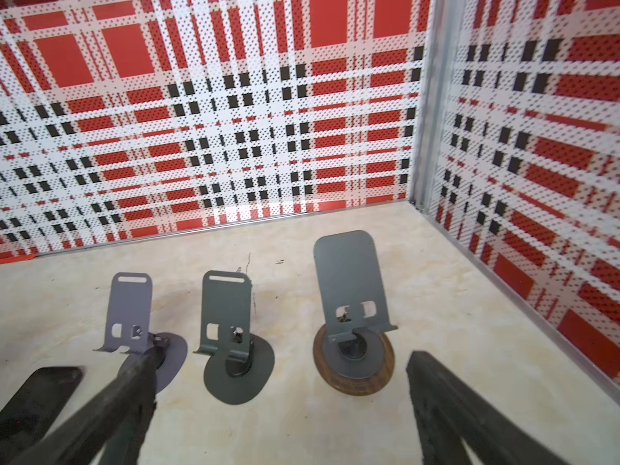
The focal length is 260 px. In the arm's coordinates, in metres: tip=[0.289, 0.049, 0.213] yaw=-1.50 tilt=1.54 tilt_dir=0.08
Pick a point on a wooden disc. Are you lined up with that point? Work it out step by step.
Wooden disc: at (355, 385)
Where the gripper would land if lowered straight down: below the picture
Offset right in the picture ≈ 0.056 m
Offset up in the picture ≈ 0.109 m
Picture right, in the arm's axes = (cos(yaw), sin(yaw)) = (cos(-1.50), sin(-1.50)) = (0.071, -0.997)
Picture up, in the arm's axes = (-sin(yaw), cos(yaw)) = (0.997, 0.071)
Move = offset right · picture right + offset up · picture up = 0.056 · (0.071, -0.997) + 0.109 · (0.997, 0.071) = (0.113, -0.048) m
Target = tip + move = (0.289, 0.049) + (0.113, -0.048) = (0.402, 0.001) m
Length of the move = √(0.113² + (-0.048)²) = 0.123 m
Lined up (within 0.02 m)? 0.123 ≥ 0.02, so no
